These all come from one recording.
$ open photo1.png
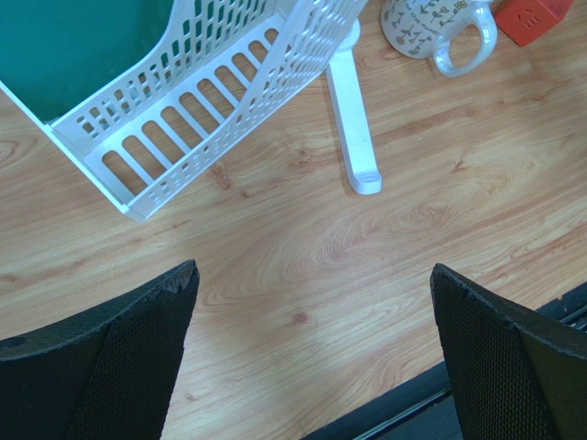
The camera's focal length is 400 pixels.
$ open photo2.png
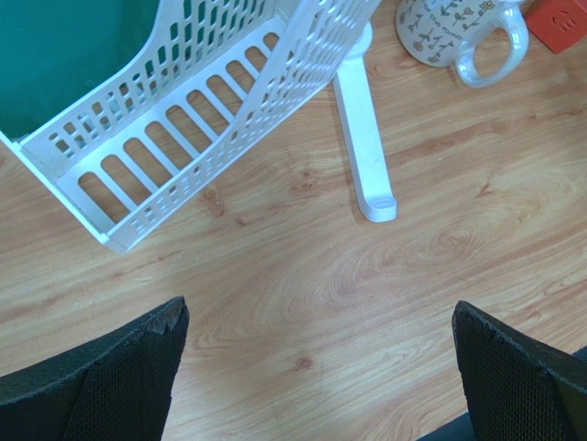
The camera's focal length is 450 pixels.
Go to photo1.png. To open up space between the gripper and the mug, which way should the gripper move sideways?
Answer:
left
